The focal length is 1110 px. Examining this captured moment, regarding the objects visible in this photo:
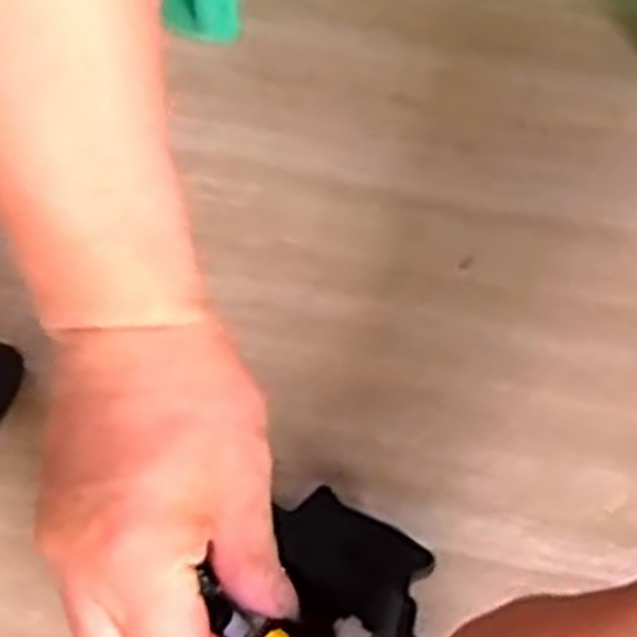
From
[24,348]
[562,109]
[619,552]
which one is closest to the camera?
[619,552]

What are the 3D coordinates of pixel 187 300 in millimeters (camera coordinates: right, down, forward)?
(-40, -5, 338)

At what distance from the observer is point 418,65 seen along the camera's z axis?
1.943ft

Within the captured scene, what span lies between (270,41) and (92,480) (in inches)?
13.39

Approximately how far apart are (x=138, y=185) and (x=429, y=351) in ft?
0.72

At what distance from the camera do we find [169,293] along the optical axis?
1.088ft

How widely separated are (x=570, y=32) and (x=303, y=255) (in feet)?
0.65

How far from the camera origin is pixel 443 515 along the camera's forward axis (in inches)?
18.36

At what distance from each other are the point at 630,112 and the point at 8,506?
357 millimetres

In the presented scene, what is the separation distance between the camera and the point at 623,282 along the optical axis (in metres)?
0.51

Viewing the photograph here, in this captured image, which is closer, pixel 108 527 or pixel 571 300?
pixel 108 527

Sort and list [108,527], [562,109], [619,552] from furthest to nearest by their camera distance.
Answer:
[562,109]
[619,552]
[108,527]

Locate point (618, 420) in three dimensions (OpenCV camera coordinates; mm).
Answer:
(132, 45, 482)

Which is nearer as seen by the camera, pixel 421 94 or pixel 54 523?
pixel 54 523

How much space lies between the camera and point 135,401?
0.33 meters

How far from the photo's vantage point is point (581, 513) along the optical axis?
461mm

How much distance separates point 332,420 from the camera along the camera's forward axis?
493 mm

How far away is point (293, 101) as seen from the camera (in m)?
0.58

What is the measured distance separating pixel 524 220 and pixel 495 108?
2.81 inches

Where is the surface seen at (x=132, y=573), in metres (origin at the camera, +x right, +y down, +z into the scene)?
(-0.053, 0.073, 0.315)

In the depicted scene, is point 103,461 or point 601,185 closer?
point 103,461

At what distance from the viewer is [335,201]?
0.54 meters

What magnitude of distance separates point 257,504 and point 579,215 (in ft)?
0.84
